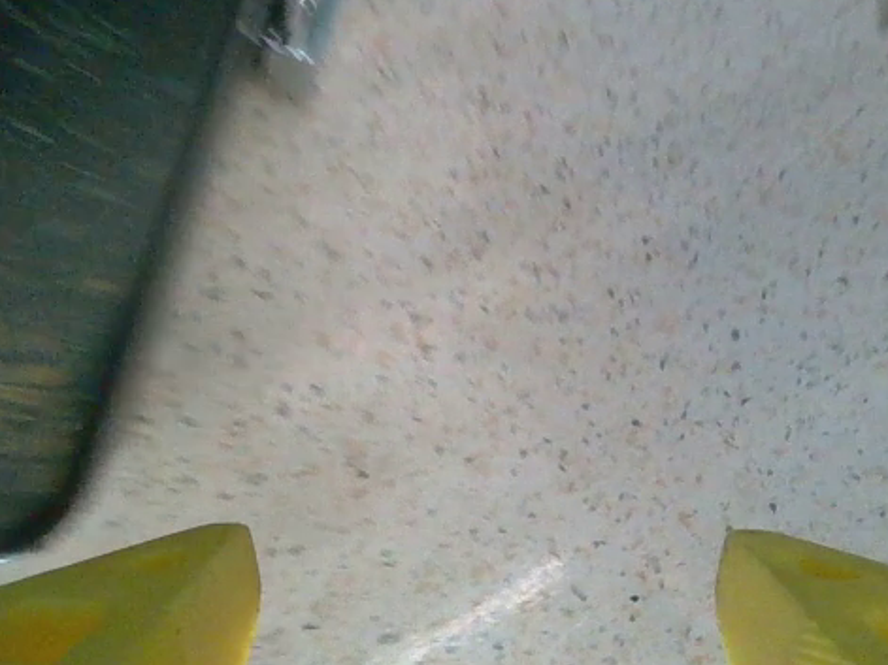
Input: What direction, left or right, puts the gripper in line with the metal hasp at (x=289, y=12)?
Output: left
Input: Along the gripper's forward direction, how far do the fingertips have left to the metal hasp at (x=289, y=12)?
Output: 14.4 centimeters
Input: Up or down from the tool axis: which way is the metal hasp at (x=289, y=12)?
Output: up
